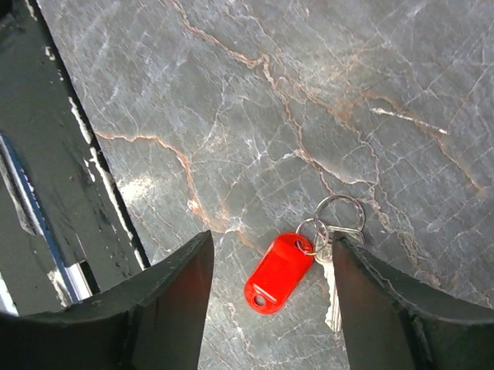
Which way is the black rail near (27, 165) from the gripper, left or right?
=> left
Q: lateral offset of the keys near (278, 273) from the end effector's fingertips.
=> right: 0.1 inches
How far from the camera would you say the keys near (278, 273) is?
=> about 7.0 inches
